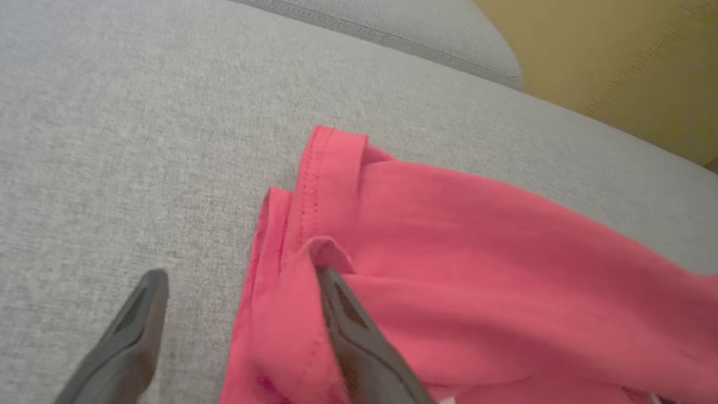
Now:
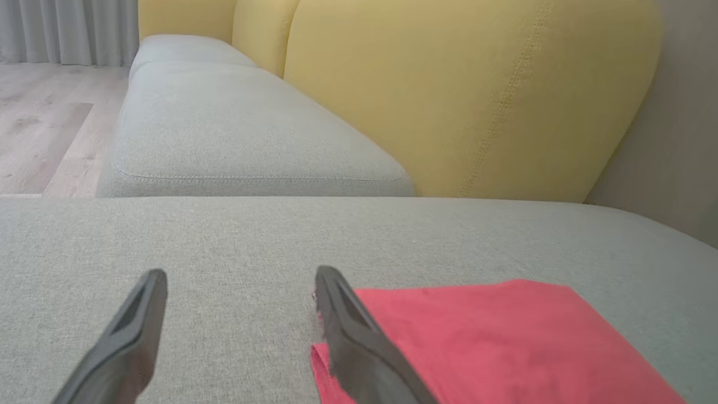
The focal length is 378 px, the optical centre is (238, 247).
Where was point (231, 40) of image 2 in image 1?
out of view
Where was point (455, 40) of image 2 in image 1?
out of view
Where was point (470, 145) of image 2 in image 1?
[621, 58]
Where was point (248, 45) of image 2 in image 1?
out of view
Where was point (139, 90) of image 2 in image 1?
out of view
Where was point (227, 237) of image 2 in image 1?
[329, 69]
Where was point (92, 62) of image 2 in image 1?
out of view
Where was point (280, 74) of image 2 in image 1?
out of view
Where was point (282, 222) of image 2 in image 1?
[402, 74]
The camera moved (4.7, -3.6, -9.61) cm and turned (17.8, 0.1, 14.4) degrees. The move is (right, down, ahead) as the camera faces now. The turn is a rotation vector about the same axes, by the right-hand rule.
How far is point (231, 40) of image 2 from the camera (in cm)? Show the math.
Match in image 1: out of view, so can't triangulate
Depth by eye ≈ 256.0 cm
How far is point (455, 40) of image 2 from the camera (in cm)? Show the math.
Match in image 1: out of view, so can't triangulate
Depth by eye ≈ 64.5 cm
